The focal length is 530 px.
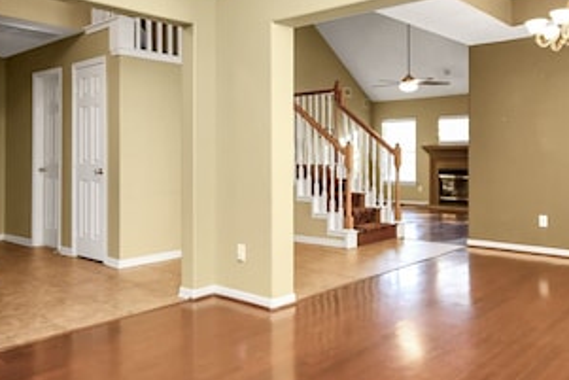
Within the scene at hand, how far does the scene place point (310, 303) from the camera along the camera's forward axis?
14.0ft

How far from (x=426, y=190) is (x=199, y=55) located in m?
8.14

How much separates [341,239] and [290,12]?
354 cm

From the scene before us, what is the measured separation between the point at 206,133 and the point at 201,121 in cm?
11

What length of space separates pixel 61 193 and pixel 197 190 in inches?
112

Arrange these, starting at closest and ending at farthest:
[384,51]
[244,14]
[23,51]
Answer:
1. [244,14]
2. [23,51]
3. [384,51]

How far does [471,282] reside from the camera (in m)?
4.82

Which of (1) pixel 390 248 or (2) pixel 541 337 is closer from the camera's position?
(2) pixel 541 337

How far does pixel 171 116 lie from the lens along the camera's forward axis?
5.95m

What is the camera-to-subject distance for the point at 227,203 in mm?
4372

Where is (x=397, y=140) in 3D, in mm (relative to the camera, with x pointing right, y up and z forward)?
(2571, 1145, 11697)

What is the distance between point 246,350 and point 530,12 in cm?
468

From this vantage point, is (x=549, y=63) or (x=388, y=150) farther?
(x=388, y=150)

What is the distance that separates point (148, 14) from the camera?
3.92 meters

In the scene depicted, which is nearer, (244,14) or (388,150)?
(244,14)

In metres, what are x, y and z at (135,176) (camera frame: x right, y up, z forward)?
(-1.57, 0.16, 5.66)

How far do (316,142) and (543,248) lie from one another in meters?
3.07

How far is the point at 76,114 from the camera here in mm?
6140

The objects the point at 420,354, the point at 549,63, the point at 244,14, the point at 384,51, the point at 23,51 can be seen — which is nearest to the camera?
the point at 420,354

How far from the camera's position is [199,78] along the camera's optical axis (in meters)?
4.33

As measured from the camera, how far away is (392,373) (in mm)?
2879

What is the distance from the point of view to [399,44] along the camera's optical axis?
9305 mm

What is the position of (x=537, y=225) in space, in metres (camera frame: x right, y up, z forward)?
(2.93, -0.39, 6.01)
